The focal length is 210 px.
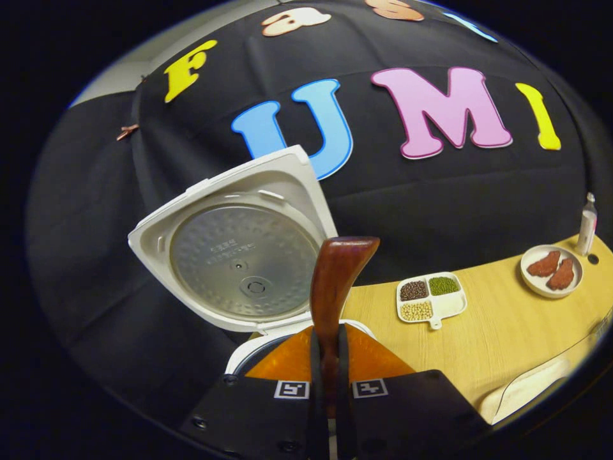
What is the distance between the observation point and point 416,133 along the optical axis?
407 mm

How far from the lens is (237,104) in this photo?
1.452ft

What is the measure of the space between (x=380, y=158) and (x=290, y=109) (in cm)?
27.9

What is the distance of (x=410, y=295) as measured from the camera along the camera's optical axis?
415mm

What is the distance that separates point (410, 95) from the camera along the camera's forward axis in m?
0.359

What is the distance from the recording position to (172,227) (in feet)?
0.589

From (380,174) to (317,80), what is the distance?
0.343 metres

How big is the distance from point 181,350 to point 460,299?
108.8cm

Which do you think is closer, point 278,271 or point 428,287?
point 278,271

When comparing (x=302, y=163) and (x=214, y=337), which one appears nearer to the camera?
(x=302, y=163)

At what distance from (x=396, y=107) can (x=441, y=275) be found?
0.501 m

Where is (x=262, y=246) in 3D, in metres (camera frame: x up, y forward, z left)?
(-0.020, 0.207, 0.046)

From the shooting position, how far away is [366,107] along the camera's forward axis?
0.411 metres

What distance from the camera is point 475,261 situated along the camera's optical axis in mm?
486

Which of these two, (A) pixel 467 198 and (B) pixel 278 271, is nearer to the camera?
(B) pixel 278 271

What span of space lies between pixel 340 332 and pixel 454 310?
0.364 meters

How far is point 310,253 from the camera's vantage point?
212 millimetres

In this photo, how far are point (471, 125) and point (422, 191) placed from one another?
0.902 feet

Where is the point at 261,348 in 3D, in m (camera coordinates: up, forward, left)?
(-0.191, 0.243, 0.070)

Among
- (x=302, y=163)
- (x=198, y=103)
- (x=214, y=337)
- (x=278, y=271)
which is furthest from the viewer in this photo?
(x=214, y=337)

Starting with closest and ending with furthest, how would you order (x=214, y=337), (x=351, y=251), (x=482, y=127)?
1. (x=351, y=251)
2. (x=482, y=127)
3. (x=214, y=337)

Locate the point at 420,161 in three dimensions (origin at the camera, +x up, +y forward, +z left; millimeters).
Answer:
(201, 436, -285)

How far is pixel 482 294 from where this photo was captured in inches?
12.03
